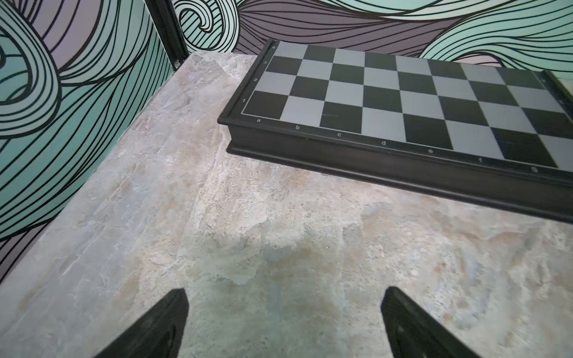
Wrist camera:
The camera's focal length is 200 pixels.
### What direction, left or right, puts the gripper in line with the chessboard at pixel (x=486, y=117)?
Right.

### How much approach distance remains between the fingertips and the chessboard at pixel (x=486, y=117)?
14.3 centimeters.

